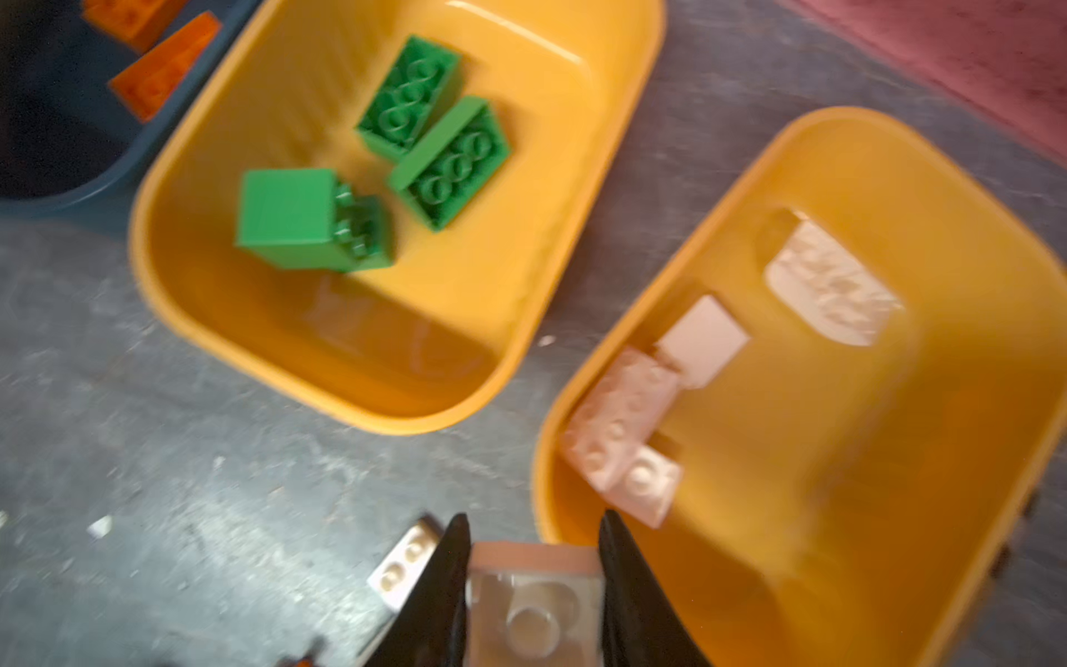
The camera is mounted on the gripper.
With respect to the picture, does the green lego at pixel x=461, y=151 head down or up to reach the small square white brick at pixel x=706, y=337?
down
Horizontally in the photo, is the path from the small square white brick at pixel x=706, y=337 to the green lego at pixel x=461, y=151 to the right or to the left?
left
